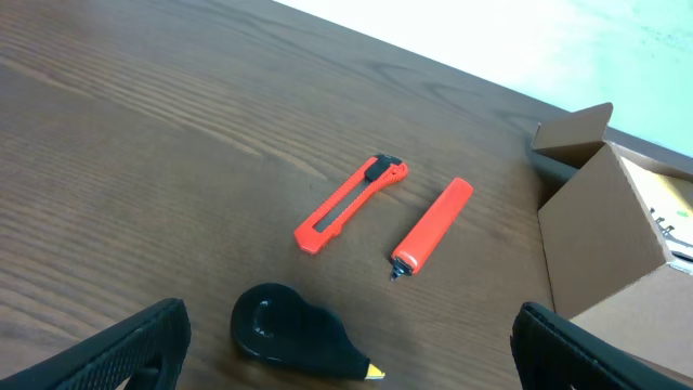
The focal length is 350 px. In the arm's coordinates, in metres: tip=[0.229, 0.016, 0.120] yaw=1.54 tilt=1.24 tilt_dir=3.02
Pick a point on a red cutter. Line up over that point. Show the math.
Red cutter: at (383, 169)
Spot straight below the gripper: below the image
Gap right in the image ≈ 0.065 m
Gap up in the image ≈ 0.203 m
Image right, in the arm's axes = (cos(yaw), sin(yaw)) = (cos(1.54), sin(1.54)) = (0.031, 1.000)
Image up, in the arm's axes = (-sin(yaw), cos(yaw)) = (-1.000, 0.031)
Move = gap right × image right + gap up × image up = 0.065 × (0.031, 1.000) + 0.203 × (-1.000, 0.031) = (-0.201, 0.071) m
New position = tip + move = (0.229, 0.016) + (-0.201, 0.071) = (0.028, 0.087) m
Length of the move = √((-0.201)² + 0.071²) = 0.213 m
Lined up to begin with (within 0.02 m)? 0.213 ≥ 0.02, so no
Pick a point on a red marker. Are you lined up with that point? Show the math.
Red marker: at (407, 259)
Spot straight below the gripper: below the image
Gap right in the image ≈ 0.074 m
Gap up in the image ≈ 0.101 m
Image right, in the arm's axes = (cos(yaw), sin(yaw)) = (cos(1.54), sin(1.54)) = (0.031, 1.000)
Image up, in the arm's axes = (-sin(yaw), cos(yaw)) = (-1.000, 0.031)
Move = gap right × image right + gap up × image up = 0.074 × (0.031, 1.000) + 0.101 × (-1.000, 0.031) = (-0.099, 0.077) m
New position = tip + move = (0.229, 0.016) + (-0.099, 0.077) = (0.130, 0.093) m
Length of the move = √((-0.099)² + 0.077²) = 0.125 m
Lined up (within 0.02 m)? 0.125 ≥ 0.02, so no
